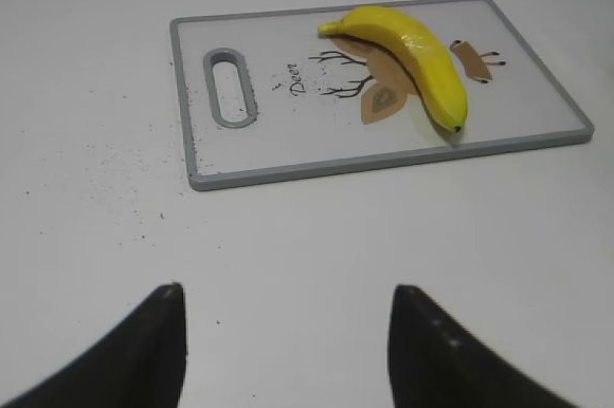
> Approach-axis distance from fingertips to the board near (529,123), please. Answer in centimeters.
35.0
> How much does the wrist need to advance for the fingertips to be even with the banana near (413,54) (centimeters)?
38.3
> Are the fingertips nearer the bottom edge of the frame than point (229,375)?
no
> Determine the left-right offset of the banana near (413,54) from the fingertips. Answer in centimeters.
right: 11.8
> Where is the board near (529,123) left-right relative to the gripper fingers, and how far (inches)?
right: 8.5
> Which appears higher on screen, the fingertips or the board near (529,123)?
the board near (529,123)
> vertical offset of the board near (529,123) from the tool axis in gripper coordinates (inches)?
down: 1.5
